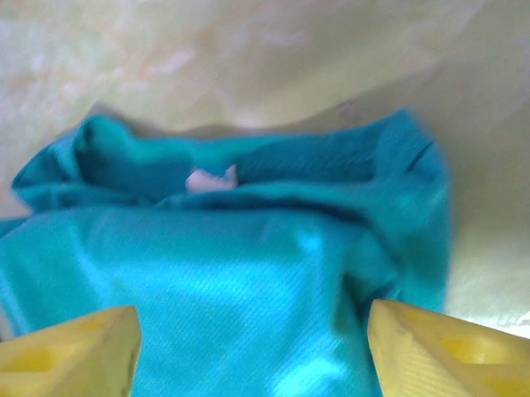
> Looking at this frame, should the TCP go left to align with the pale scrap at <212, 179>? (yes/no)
Yes
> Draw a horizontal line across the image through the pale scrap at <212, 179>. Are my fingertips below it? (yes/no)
Yes.
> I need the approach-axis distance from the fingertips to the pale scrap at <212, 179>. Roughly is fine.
0.07 meters along the approach axis.
